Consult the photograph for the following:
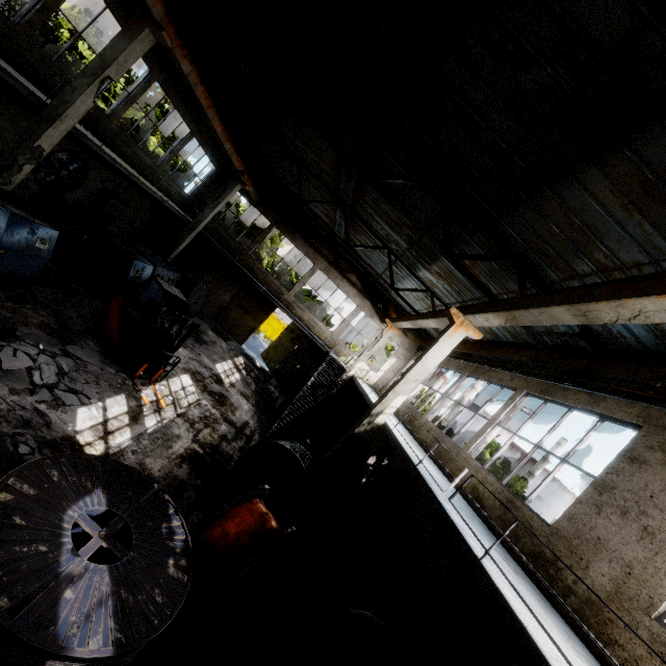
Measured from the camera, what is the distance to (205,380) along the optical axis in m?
13.4

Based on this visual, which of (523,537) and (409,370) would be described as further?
(409,370)

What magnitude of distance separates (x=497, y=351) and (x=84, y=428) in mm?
13492

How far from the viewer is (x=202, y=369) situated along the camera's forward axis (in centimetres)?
1409

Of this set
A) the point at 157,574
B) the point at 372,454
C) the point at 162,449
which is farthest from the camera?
the point at 372,454

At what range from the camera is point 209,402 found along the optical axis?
39.7 feet

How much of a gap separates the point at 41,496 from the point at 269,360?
2111 cm

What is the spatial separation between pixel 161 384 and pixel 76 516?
7.79 metres

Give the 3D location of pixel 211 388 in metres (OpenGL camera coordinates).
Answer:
(-4.82, -2.21, -13.24)

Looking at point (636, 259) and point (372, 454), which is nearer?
point (636, 259)

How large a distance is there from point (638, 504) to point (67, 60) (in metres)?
27.6

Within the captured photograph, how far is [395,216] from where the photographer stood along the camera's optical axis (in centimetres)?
1241

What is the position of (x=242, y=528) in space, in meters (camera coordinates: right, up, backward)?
(-1.38, -3.00, -5.11)

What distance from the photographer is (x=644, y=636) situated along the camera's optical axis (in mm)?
4266

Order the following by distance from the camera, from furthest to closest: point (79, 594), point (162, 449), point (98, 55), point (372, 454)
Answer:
point (372, 454)
point (98, 55)
point (162, 449)
point (79, 594)

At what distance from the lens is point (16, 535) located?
108 inches

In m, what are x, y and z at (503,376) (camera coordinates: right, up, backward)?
(5.97, -1.51, -11.68)

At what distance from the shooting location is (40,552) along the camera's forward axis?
9.16ft

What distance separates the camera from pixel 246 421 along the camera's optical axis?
43.2ft

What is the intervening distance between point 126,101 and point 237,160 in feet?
16.9

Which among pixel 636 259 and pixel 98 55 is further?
pixel 98 55

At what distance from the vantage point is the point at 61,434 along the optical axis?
6.20m

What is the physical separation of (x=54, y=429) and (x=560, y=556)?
9.35 metres
